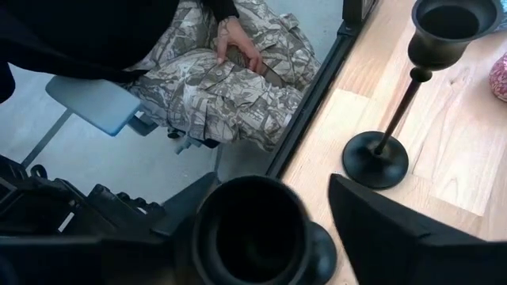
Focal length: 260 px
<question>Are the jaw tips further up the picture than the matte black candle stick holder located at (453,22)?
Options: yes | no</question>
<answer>no</answer>
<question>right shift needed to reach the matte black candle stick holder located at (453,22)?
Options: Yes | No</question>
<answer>Yes</answer>
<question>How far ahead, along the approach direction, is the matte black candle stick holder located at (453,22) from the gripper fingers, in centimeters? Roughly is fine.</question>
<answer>3 cm</answer>
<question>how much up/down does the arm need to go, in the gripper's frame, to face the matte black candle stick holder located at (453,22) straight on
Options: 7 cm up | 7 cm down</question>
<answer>7 cm up</answer>
